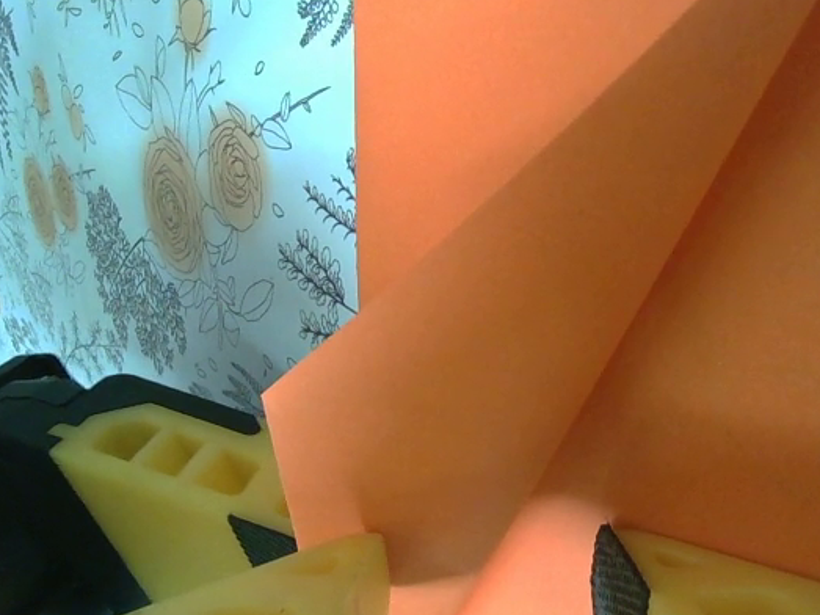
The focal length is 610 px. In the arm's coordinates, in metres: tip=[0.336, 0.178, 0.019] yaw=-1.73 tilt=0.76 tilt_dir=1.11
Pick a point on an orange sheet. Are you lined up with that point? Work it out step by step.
Orange sheet: pixel (756, 419)
Where the gripper would land, going straight down: (520, 542)
Error right in the picture ~ 0.033 m
Error up in the picture ~ 0.028 m
Picture right, in the arm's axes = (cos(yaw), sin(yaw)) = (cos(-1.73), sin(-1.73)) = (-0.159, -0.987)
Picture up, in the arm's axes = (-sin(yaw), cos(yaw)) = (0.987, -0.159)
Move = error right * picture right + error up * picture up = 0.033 * (-0.159, -0.987) + 0.028 * (0.987, -0.159) = (0.022, -0.037) m
Target = tip + move = (0.336, 0.178) + (0.022, -0.037) = (0.358, 0.141) m
Length of the move = sqrt(0.022**2 + (-0.037)**2) = 0.043 m
Lined up (within 0.02 m)? 0.043 >= 0.02, so no
